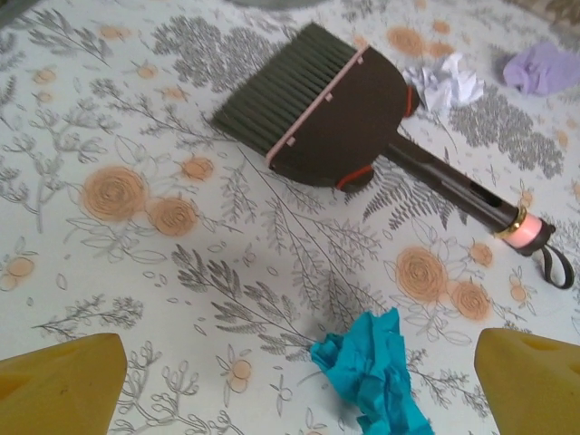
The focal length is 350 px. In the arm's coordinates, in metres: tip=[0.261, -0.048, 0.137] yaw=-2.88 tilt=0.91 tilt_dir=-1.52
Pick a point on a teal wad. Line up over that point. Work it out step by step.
Teal wad: pixel (372, 370)
Spot straight below the gripper: (245, 364)
Error right in the image ~ 0.067 m
Error up in the image ~ -0.004 m
Image right, in the arm's axes = (cos(yaw), sin(yaw)) = (cos(-2.88), sin(-2.88)) = (-0.966, -0.259)
Image up, in the arm's axes = (-sin(yaw), cos(yaw)) = (0.259, -0.966)
Move = error right * image right + error up * image up = 0.067 * (-0.966, -0.259) + (-0.004) * (0.259, -0.966) = (-0.066, -0.013) m
Target = tip + move = (0.261, -0.048) + (-0.066, -0.013) = (0.195, -0.061) m
Length of the move = sqrt((-0.066)**2 + (-0.013)**2) = 0.067 m
Lined up already (within 0.02 m)? 0.067 >= 0.02, so no
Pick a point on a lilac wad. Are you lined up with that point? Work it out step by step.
Lilac wad: pixel (544, 65)
Spot straight below the gripper: (245, 364)
Error right in the image ~ 0.266 m
Error up in the image ~ 0.258 m
Image right, in the arm's axes = (cos(yaw), sin(yaw)) = (cos(-2.88), sin(-2.88)) = (-0.966, -0.259)
Image up, in the arm's axes = (-sin(yaw), cos(yaw)) = (0.259, -0.966)
Move = error right * image right + error up * image up = 0.266 * (-0.966, -0.259) + 0.258 * (0.259, -0.966) = (-0.190, -0.318) m
Target = tip + move = (0.261, -0.048) + (-0.190, -0.318) = (0.071, -0.366) m
Length of the move = sqrt((-0.190)**2 + (-0.318)**2) = 0.370 m
Lined up (within 0.02 m)? 0.370 >= 0.02, so no
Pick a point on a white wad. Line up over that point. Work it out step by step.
White wad: pixel (444, 82)
Spot straight below the gripper: (245, 364)
Error right in the image ~ 0.149 m
Error up in the image ~ 0.213 m
Image right, in the arm's axes = (cos(yaw), sin(yaw)) = (cos(-2.88), sin(-2.88)) = (-0.966, -0.259)
Image up, in the arm's axes = (-sin(yaw), cos(yaw)) = (0.259, -0.966)
Move = error right * image right + error up * image up = 0.149 * (-0.966, -0.259) + 0.213 * (0.259, -0.966) = (-0.089, -0.244) m
Target = tip + move = (0.261, -0.048) + (-0.089, -0.244) = (0.172, -0.292) m
Length of the move = sqrt((-0.089)**2 + (-0.244)**2) = 0.260 m
Lined up already (within 0.02 m)? 0.260 >= 0.02, so no
